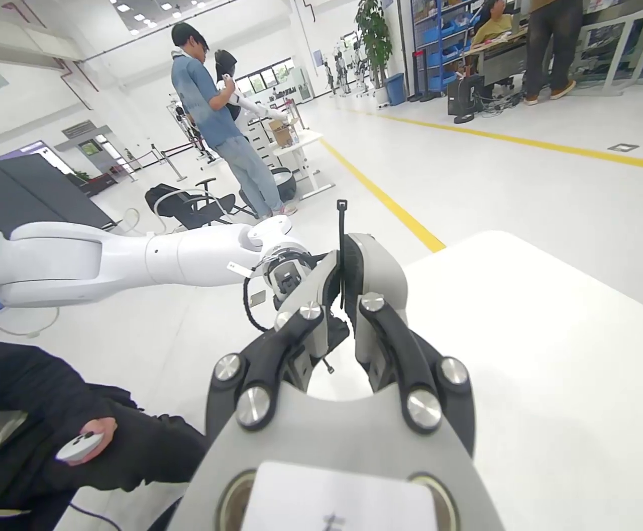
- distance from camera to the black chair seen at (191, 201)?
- About 85.8 in
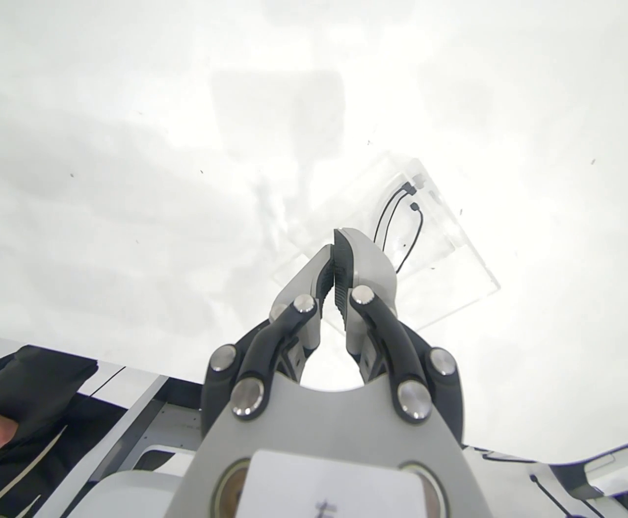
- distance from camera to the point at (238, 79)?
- About 4.3 in
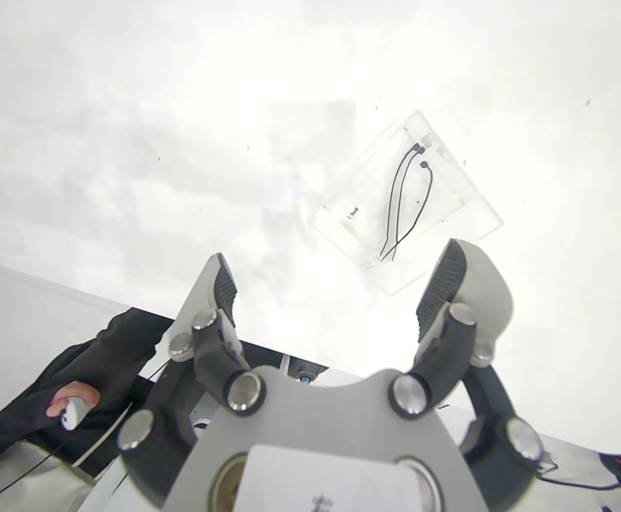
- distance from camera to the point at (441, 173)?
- About 6.5 in
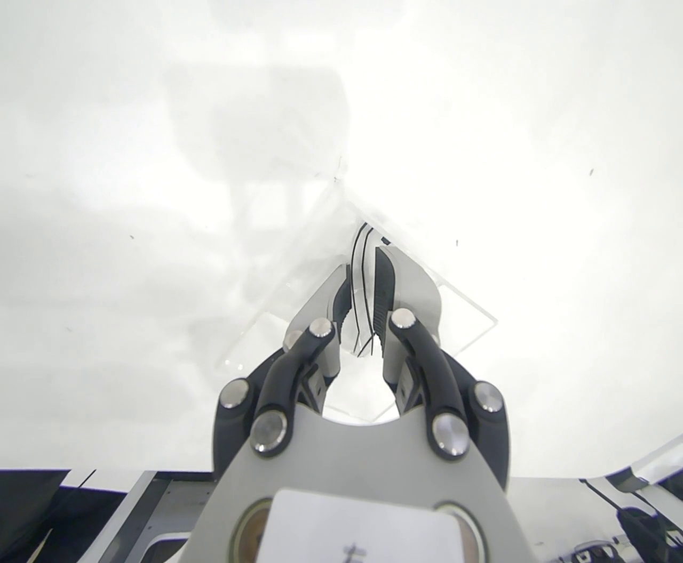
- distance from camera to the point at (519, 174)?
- About 4.8 in
